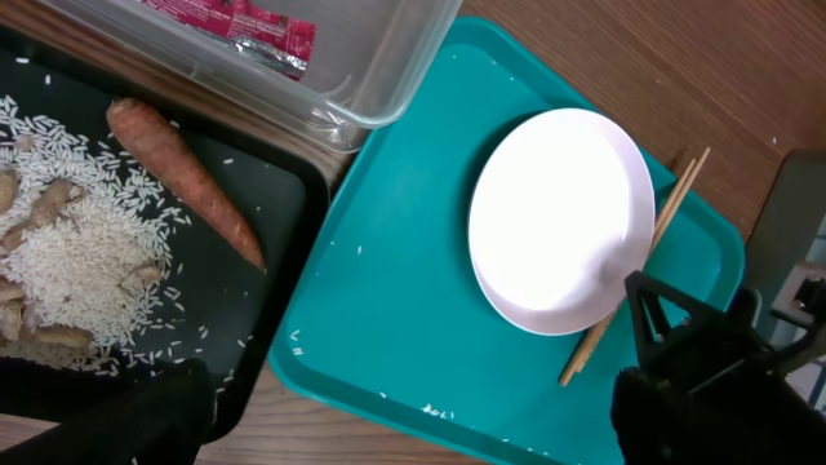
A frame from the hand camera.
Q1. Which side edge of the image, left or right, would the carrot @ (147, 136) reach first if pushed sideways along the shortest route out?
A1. left

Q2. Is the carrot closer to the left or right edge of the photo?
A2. left

